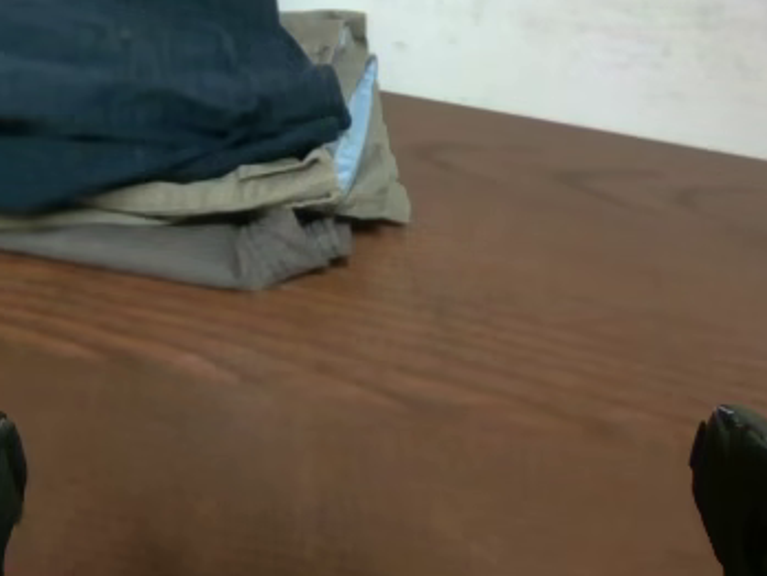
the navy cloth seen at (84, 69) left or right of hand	Left
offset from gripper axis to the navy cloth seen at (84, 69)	0.148 metres left, 0.035 metres down
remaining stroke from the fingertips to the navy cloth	0.299 metres
